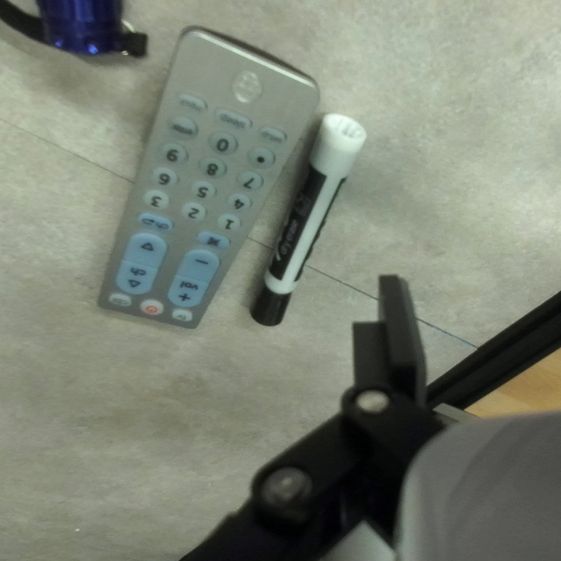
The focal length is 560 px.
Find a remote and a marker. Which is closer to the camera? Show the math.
Remote: pixel (238, 100), depth ≈ 18.9 cm
Marker: pixel (342, 135), depth ≈ 21.6 cm
Depths: 18.9 < 21.6
Answer: remote
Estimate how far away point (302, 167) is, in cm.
24.1
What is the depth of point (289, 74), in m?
0.18
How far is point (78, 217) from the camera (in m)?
0.25
